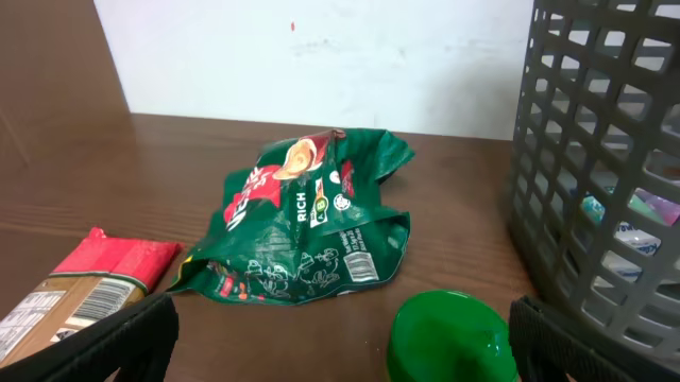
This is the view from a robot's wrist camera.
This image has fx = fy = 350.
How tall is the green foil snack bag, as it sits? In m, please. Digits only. 0.109
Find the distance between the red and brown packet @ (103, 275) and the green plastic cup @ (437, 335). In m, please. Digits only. 0.273
